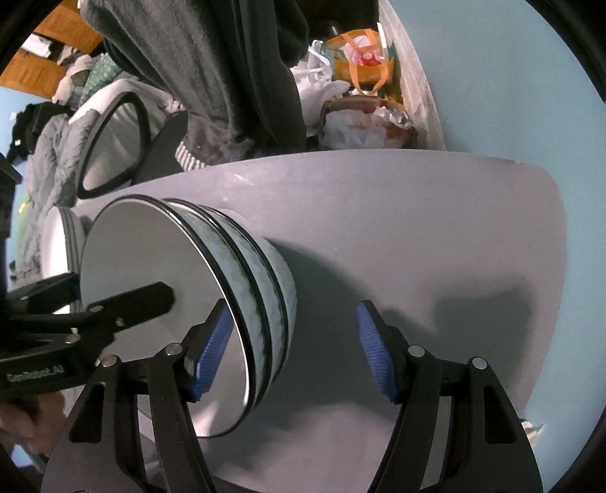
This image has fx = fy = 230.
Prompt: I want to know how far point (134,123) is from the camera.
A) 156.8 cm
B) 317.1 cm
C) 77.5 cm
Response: C

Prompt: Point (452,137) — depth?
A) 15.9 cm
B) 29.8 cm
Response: B

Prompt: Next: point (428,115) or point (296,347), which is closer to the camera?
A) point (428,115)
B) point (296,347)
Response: B

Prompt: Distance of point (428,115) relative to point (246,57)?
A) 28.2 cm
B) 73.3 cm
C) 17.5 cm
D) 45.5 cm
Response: D

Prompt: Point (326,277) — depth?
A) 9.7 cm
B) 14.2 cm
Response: B

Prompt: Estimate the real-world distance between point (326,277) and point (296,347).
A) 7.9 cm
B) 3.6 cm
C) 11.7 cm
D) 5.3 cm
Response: D

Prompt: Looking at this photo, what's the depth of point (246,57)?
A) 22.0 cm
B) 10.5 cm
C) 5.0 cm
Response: B

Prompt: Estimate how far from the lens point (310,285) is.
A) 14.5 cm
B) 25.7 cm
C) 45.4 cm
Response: A

